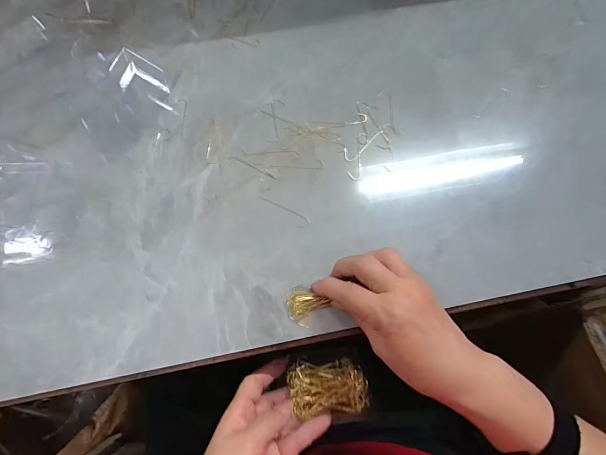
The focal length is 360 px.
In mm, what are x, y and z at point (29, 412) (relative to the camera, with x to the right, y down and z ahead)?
(-442, 297, 567)

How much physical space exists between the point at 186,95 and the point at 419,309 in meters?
0.356

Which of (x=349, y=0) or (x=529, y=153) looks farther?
(x=349, y=0)

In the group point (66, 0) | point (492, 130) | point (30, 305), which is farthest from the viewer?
point (66, 0)

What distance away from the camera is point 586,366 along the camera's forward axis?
1.390 ft

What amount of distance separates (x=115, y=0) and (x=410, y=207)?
0.507m

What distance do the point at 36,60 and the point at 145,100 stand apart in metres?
0.166

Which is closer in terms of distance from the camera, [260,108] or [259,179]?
[259,179]

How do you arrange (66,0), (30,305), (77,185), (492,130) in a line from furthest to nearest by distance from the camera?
(66,0), (492,130), (77,185), (30,305)

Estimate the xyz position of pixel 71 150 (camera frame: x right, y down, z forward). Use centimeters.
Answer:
(-26.6, -8.8, 39.0)

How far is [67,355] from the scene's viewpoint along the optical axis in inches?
12.23

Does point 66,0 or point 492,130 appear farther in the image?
point 66,0

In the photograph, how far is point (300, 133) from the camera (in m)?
0.411

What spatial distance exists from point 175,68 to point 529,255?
1.521 feet

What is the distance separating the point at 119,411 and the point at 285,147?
51.4 centimetres

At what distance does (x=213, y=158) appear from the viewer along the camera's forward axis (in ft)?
1.283

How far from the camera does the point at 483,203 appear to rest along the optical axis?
1.264 ft

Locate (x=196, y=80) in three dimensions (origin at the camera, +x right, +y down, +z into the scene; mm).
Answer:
(-135, -187, 435)

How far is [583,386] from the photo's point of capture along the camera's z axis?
1.417ft

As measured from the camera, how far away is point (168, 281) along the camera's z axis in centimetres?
33.8

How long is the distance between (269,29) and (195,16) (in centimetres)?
11.0

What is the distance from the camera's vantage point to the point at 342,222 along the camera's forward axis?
1.217 ft

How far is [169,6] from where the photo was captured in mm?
491
